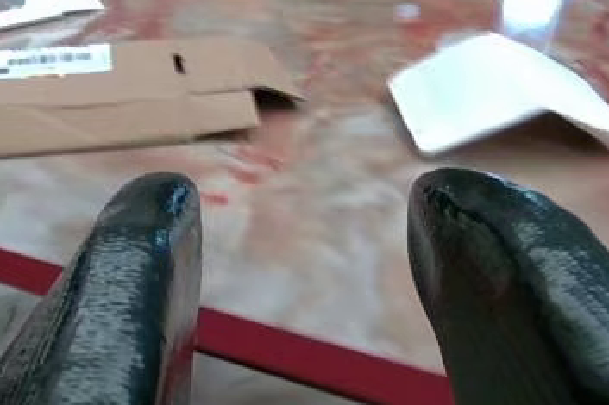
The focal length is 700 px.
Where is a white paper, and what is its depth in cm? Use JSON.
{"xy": [487, 83], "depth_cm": 31.9}
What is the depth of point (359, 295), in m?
0.225
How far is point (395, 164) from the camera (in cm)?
30.3
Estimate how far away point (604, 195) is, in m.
0.280
